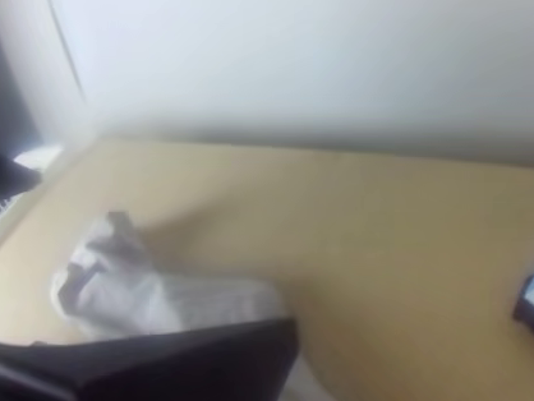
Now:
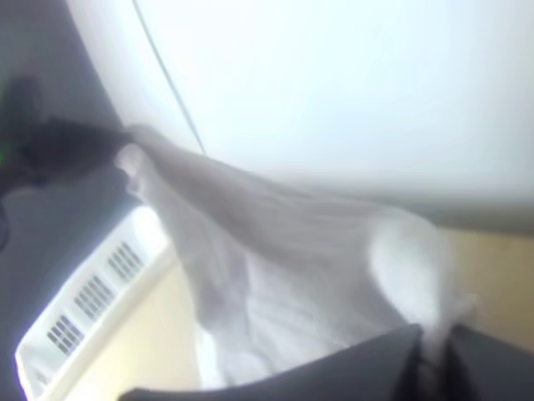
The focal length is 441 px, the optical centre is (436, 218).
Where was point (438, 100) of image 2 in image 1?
[291, 31]
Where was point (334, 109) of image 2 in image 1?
[197, 47]
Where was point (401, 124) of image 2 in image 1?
[257, 58]
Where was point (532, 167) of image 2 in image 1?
[379, 98]
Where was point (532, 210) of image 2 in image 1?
[380, 143]
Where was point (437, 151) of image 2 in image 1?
[289, 84]
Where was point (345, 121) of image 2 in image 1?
[207, 59]
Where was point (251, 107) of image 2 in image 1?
[126, 51]
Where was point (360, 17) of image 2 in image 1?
out of view
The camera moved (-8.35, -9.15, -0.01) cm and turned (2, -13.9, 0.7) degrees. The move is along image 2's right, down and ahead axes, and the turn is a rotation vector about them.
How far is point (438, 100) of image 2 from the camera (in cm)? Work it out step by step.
Match in image 1: (291, 31)
Lens distortion: too large to triangulate
Estimated depth ≈ 70.5 cm
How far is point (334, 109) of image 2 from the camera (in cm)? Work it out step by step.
Match in image 1: (197, 47)
Lens distortion: too large to triangulate
Estimated depth ≈ 82.6 cm
